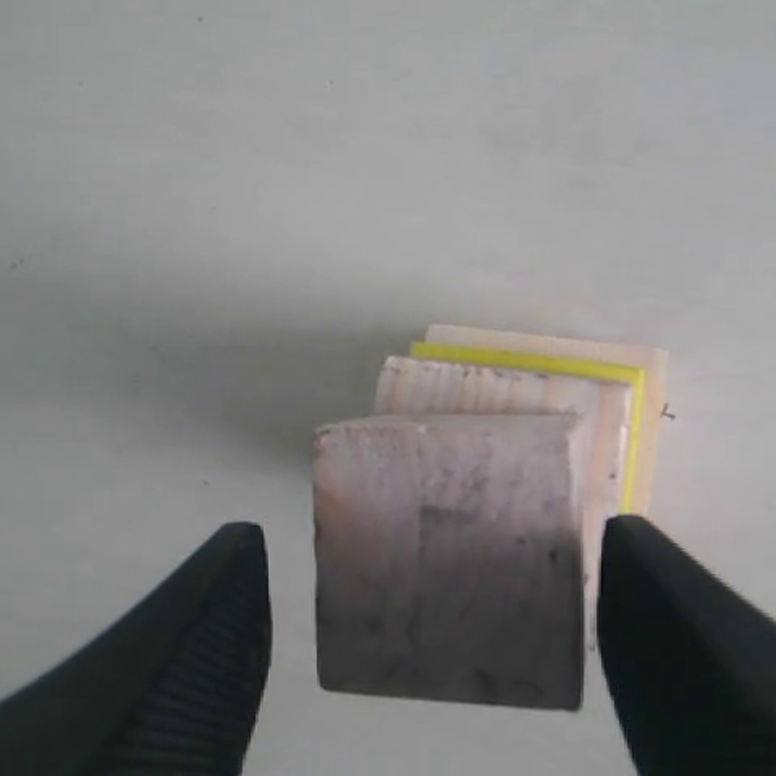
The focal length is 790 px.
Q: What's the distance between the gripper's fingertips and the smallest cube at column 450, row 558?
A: 4 mm.
